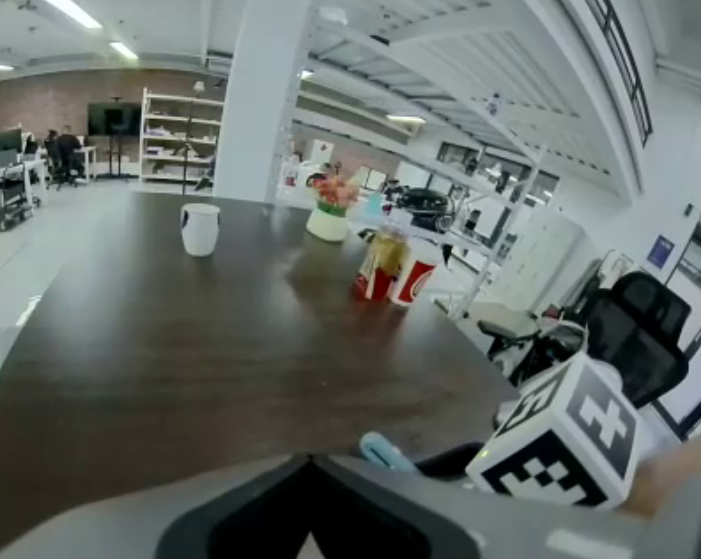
In this image, the depth of the point at <277, 450> is roughly 22 cm.
In this image, the depth of the point at <184, 145> is roughly 433 cm.
The distance from the point at <277, 450> to the point at <303, 416> is 5 cm.
The point at <491, 207> is at a depth of 546 cm.
As far as I can tell, the point at <236, 421> is 23 cm from the camera.
Of the point at <84, 326> and the point at <377, 207>, the camera is closer to the point at <84, 326>.
The depth of the point at <303, 416> is 26 cm.
